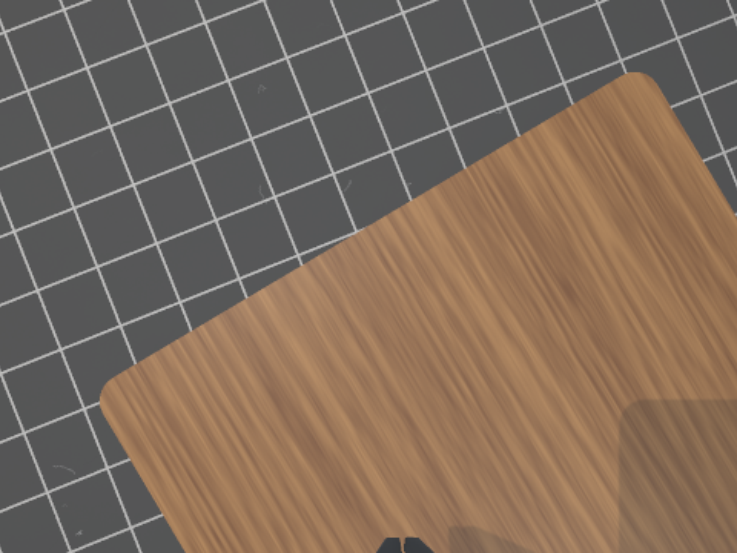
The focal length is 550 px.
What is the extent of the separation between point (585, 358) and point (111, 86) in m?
0.172

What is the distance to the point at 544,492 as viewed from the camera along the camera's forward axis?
0.171m

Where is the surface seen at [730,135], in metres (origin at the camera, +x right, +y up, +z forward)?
(0.116, 0.045, 0.173)

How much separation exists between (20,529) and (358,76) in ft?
0.576

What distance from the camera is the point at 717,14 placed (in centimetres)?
17.4

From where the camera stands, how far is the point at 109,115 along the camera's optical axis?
173mm

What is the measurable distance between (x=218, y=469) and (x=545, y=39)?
0.170 m

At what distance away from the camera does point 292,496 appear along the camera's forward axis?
0.171 m

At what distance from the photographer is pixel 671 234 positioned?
0.172m

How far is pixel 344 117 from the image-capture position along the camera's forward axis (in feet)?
0.568

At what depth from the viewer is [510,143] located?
173 millimetres

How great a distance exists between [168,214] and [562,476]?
149 mm

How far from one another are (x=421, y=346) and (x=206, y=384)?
0.068 meters

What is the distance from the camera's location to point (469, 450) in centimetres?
17.1

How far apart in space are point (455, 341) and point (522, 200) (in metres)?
0.050

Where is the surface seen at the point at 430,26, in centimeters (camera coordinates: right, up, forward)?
(2.0, 7.9, 17.4)

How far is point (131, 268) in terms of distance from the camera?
0.172 m

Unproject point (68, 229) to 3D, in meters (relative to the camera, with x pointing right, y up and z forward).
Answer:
(-0.094, 0.015, 0.172)
